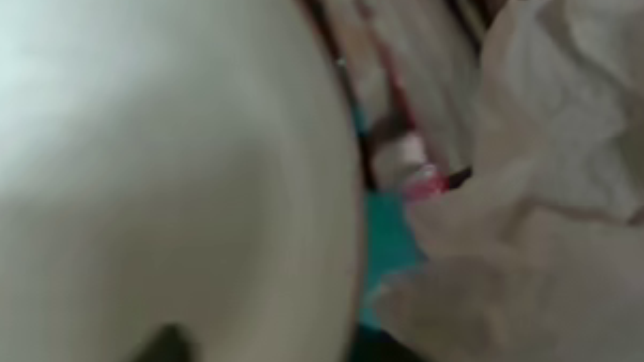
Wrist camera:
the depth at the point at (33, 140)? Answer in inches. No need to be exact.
Approx. 5 in
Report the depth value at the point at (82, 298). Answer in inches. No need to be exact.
Approx. 5 in
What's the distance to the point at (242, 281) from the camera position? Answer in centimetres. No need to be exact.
Approx. 12 cm
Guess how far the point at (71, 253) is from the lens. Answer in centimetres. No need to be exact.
Approx. 13 cm
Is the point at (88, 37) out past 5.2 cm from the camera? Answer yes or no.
Yes
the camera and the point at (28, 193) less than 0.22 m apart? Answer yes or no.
Yes
